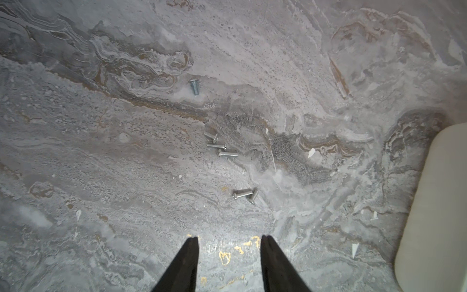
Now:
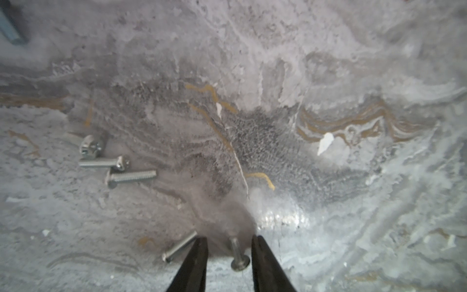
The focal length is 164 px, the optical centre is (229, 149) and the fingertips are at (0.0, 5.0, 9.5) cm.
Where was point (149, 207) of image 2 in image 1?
[229, 171]
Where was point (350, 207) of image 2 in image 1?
[323, 187]
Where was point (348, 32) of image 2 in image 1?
[321, 107]
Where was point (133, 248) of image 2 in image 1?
[218, 191]
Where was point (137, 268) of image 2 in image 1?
[217, 203]
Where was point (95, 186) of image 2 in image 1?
[208, 157]
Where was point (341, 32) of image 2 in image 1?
[319, 107]
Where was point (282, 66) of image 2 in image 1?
[294, 117]
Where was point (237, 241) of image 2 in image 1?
[267, 196]
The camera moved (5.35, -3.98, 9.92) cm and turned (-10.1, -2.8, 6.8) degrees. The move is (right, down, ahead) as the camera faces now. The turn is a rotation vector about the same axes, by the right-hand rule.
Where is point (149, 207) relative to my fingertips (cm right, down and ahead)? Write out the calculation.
Same point in image 1: (229, 171)
Lens distortion: small
Without the rotation = (229, 171) rotated by (10.1, 2.8, -6.8) degrees = (238, 141)
Disparity in x = 238 - 149 = 89 px
Pixels from centre = 238 - 229 = 9 px
Depth = (focal length * move right - pixels from centre * move ahead) / disparity = (164 * 5.35 - 9 * 9.92) / 89 = (877.4 - 89.28) / 89 = 788.12 / 89 = 8.9 cm
Right of the camera ~ -4.3 cm
Down from the camera ~ 2.9 cm
From the fingertips = (right, down, depth) - fingertips = (-4.3, 2.9, 8.9) - (0.0, 5.0, 9.5) = (-4.3, -2.1, -0.6) cm
Between the fingers? no
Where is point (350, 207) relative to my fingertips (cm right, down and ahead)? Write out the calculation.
Same point in image 1: (323, 187)
Lens distortion: small
Without the rotation = (323, 187) rotated by (10.1, 2.8, -6.8) degrees = (334, 146)
Disparity in y = 146 - 207 = -61 px
Pixels from centre = 146 - 149 = -3 px
Depth = (focal length * move down - pixels from centre * move ahead) / disparity = (164 * (-3.98) - (-3) * 9.92) / (-61) = (-652.72 - (-29.76)) / (-61) = -622.96 / (-61) = 10.2 cm
Right of the camera ~ 7.6 cm
Down from the camera ~ 3.4 cm
From the fingertips = (right, down, depth) - fingertips = (7.6, 3.4, 10.2) - (0.0, 5.0, 9.5) = (7.6, -1.6, 0.7) cm
Between the fingers? no
